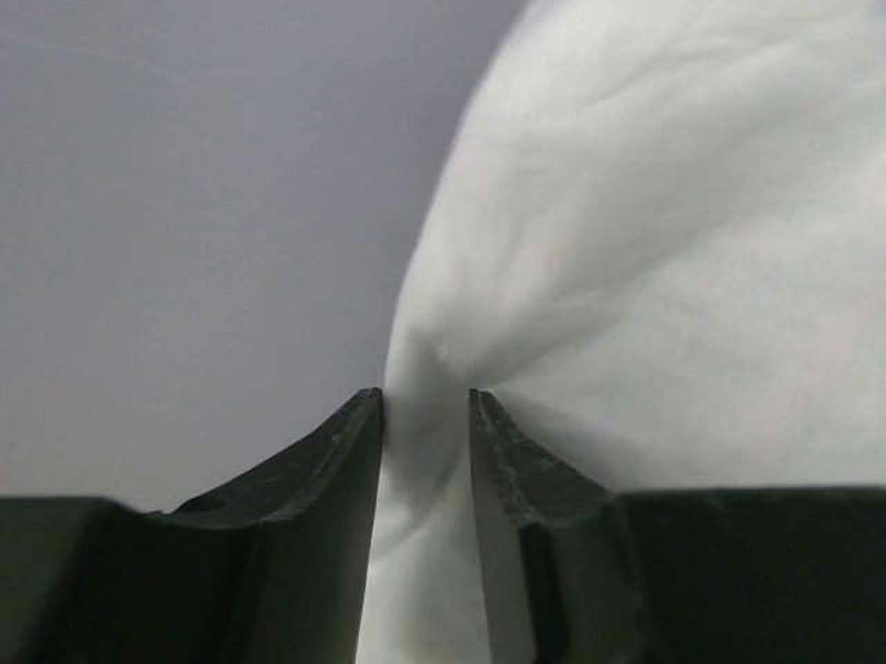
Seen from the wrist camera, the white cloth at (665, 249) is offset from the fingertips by 0.059 metres to the right.
